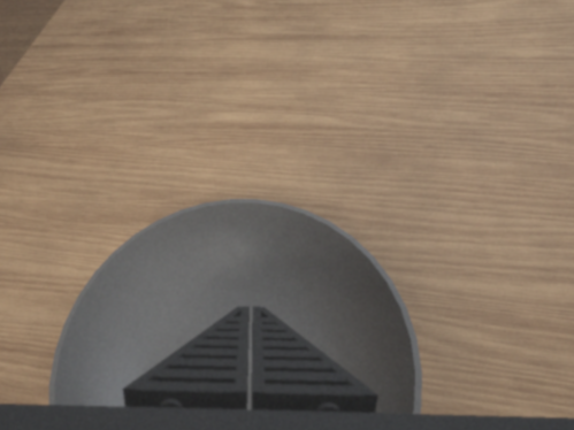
Say the depth of the bowl located at [223, 275]. Reply in plain English. -> About 25.2 cm.
distance point [523, 127] and the bowl located at [223, 275]
Reply in plain English. -> Roughly 26.4 cm in a straight line.
I'm trying to figure out if point [303, 286] or point [61, 59] is closer to the camera. Which? Reply in plain English. -> It's point [303, 286].
how far is it point [540, 397] to point [61, 59]
Reply in plain English. -> It's about 51.3 cm.
Next: point [292, 237] or point [91, 225], which is closer to the camera? Reply in plain English. -> Point [292, 237] is nearer the lens.
which is nearer, point [523, 127] or point [511, 350]
Reply in plain English. -> That would be point [511, 350].
So how far away from us is point [540, 397] in this picture? Reply in plain English. -> Around 21.8 cm.
